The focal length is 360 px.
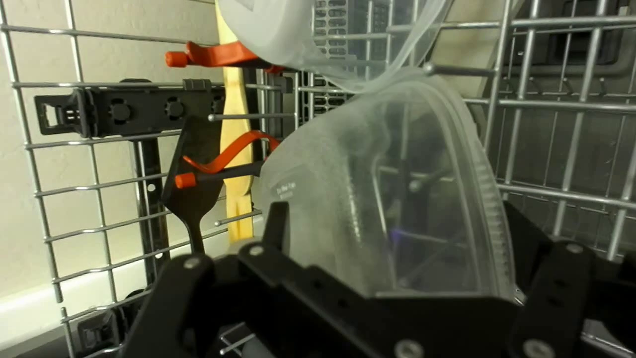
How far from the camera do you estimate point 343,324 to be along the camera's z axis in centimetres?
7.9

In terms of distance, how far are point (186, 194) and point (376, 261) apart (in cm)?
25.4

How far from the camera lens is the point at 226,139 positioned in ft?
1.220

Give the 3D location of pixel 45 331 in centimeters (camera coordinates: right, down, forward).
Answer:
(-27.4, 15.2, 36.5)

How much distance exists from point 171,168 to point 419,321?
0.306m

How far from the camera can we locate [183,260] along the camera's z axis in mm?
107

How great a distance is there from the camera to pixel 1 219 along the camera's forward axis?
391 millimetres

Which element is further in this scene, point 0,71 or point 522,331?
point 0,71

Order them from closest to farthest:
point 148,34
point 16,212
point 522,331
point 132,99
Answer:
point 522,331, point 132,99, point 16,212, point 148,34

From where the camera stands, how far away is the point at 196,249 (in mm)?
366

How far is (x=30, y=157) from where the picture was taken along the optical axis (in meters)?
0.293

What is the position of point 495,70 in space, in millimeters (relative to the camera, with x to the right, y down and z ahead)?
(95, -59, 197)

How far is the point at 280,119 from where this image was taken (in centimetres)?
33.0

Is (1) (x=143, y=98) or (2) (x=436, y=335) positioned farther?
(1) (x=143, y=98)

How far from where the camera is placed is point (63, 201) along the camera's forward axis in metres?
0.428

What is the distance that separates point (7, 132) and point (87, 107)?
0.151m

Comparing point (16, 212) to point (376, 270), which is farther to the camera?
point (16, 212)

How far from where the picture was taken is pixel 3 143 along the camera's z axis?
0.380 m

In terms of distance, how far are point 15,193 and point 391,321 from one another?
1.539 feet

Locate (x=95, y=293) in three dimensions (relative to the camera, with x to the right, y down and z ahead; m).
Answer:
(-0.249, 0.126, 0.405)

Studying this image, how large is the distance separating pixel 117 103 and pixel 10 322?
254mm

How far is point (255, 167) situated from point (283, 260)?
0.207 meters

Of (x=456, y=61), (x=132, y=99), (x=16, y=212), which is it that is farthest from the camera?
(x=16, y=212)
